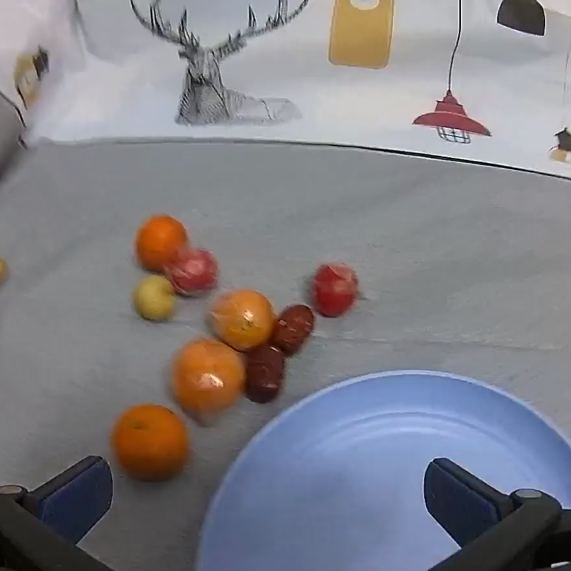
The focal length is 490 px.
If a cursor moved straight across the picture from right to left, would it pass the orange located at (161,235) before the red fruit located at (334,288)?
no
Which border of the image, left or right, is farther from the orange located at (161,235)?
right
